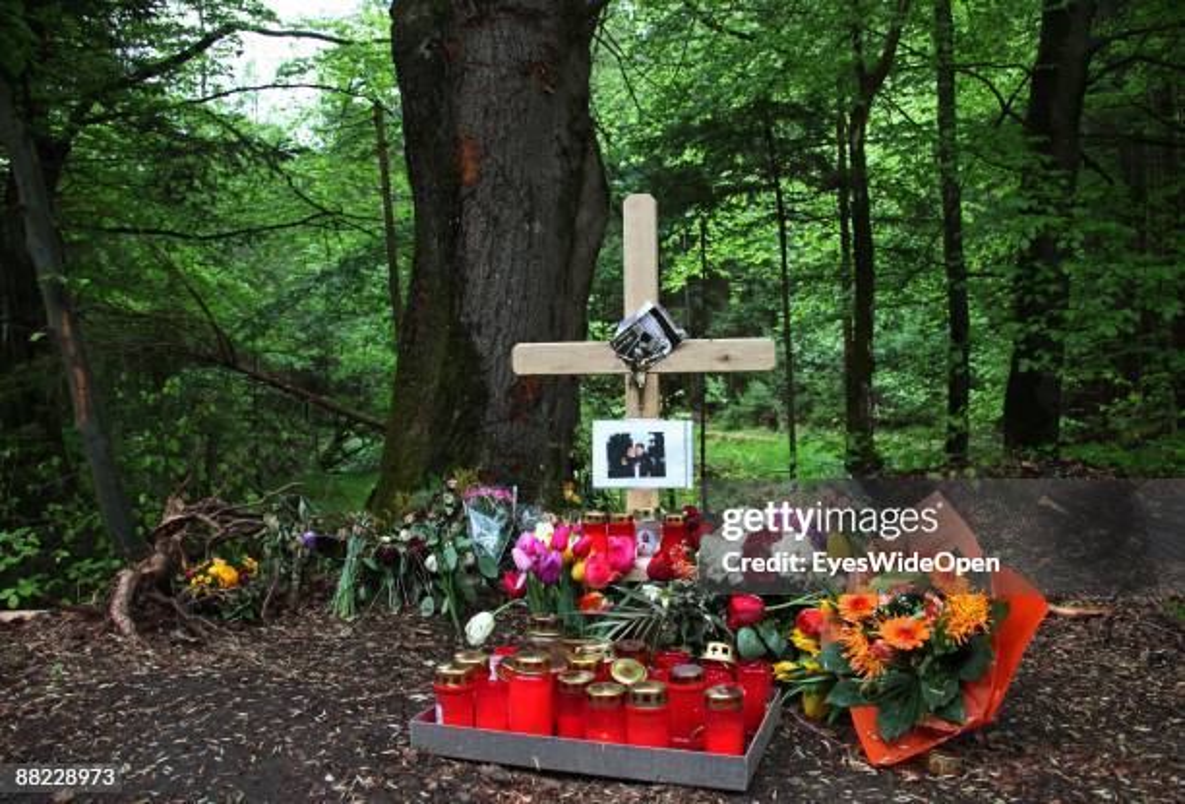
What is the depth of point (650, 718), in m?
2.51
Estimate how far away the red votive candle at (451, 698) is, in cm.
269.7
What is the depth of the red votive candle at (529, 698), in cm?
261.7
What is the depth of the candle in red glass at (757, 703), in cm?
270.9
